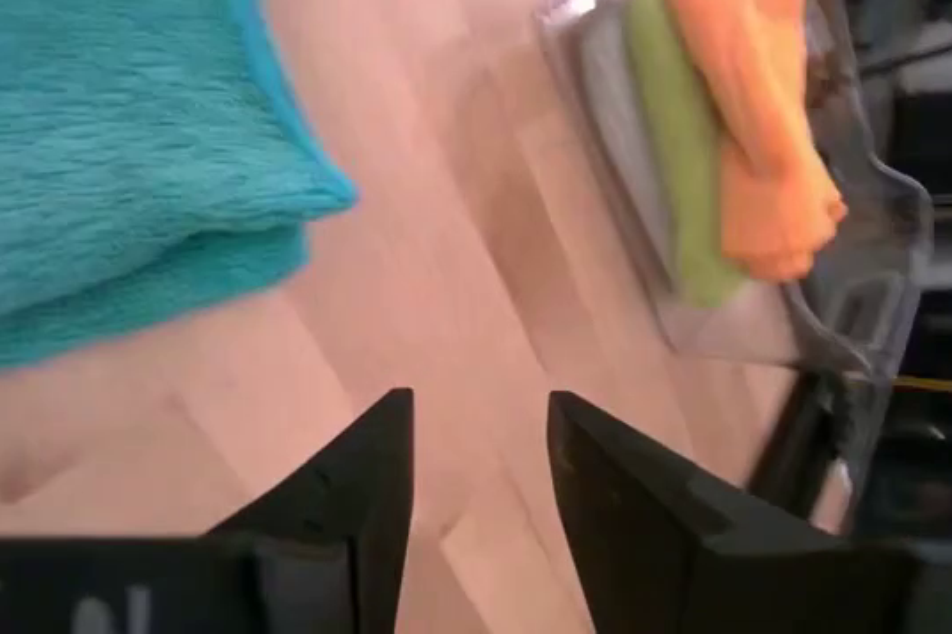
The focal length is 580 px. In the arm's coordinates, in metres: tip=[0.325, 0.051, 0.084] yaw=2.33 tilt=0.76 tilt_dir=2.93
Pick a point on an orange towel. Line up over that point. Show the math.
Orange towel: pixel (743, 29)
Spot straight below the gripper: (271, 380)
Offset right in the picture ~ 0.187 m
Offset up in the picture ~ 0.155 m
Picture right, in the arm's axes = (cos(yaw), sin(yaw)) = (cos(2.33), sin(2.33)) = (-0.688, 0.725)
Picture up, in the arm's axes = (-sin(yaw), cos(yaw)) = (-0.725, -0.688)
Move = offset right * picture right + offset up * picture up = 0.187 * (-0.688, 0.725) + 0.155 * (-0.725, -0.688) = (-0.241, 0.029) m
Goal = tip + move = (0.325, 0.051) + (-0.241, 0.029) = (0.084, 0.080) m
Distance to move = sqrt((-0.241)**2 + 0.029**2) = 0.243 m
Lined up to begin with (within 0.02 m)? 0.243 >= 0.02, so no
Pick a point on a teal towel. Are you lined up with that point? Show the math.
Teal towel: pixel (103, 174)
Spot straight below the gripper: (271, 380)
Offset right in the picture ~ -0.052 m
Offset up in the picture ~ 0.058 m
Picture right, in the arm's axes = (cos(yaw), sin(yaw)) = (cos(2.33), sin(2.33)) = (-0.688, 0.725)
Picture up, in the arm's axes = (-sin(yaw), cos(yaw)) = (-0.725, -0.688)
Move = offset right * picture right + offset up * picture up = -0.052 * (-0.688, 0.725) + 0.058 * (-0.725, -0.688) = (-0.006, -0.078) m
Goal = tip + move = (0.325, 0.051) + (-0.006, -0.078) = (0.319, -0.027) m
Distance to move = sqrt((-0.006)**2 + (-0.078)**2) = 0.078 m
Lined up (within 0.02 m)? 0.078 >= 0.02, so no
